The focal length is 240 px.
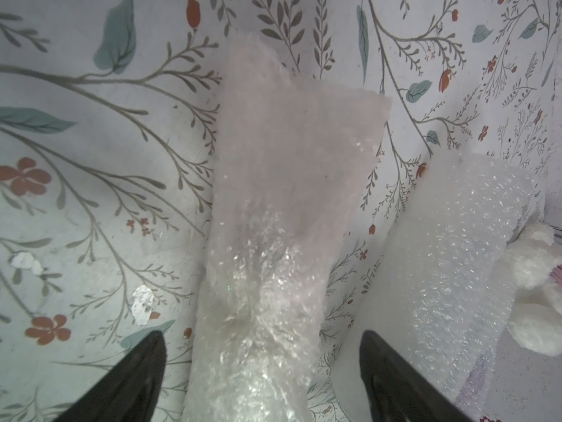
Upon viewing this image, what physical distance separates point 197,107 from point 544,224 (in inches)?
27.62

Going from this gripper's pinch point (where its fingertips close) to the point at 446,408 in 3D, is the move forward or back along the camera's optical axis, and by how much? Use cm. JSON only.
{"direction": "back", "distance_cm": 3.5}

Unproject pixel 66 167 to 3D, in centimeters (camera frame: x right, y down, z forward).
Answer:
(-9.3, -1.8, 9.6)

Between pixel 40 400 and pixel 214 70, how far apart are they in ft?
0.636

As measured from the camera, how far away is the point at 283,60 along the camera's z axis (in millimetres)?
129

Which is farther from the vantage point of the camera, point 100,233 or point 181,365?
point 181,365

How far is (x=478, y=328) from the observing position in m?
0.326

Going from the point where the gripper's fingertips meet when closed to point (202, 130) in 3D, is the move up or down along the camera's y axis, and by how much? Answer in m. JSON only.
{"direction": "up", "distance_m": 0.089}

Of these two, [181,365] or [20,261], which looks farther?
[181,365]

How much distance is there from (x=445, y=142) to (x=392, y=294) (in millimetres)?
148

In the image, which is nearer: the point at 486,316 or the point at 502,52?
the point at 502,52

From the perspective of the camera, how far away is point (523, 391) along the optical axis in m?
0.634

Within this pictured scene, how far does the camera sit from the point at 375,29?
153mm

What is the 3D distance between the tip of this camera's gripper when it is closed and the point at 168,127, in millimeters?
101

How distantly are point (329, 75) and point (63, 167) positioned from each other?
0.480ft

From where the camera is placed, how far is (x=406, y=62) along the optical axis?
17.6 cm

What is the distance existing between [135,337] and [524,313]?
0.579m

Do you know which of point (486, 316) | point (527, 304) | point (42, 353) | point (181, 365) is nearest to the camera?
point (42, 353)

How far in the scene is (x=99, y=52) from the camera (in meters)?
0.089

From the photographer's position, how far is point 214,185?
5.14 inches

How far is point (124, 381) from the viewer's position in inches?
2.62

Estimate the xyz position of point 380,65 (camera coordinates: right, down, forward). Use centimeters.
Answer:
(6.7, -9.3, 16.5)

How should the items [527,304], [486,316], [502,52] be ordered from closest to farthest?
[502,52]
[486,316]
[527,304]

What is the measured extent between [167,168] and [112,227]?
38 millimetres

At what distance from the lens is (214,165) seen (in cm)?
12.8

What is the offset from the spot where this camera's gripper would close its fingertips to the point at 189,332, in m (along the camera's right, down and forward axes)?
(-0.057, 0.029, 0.064)

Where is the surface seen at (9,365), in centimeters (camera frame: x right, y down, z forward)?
(-13.8, 7.3, 11.0)
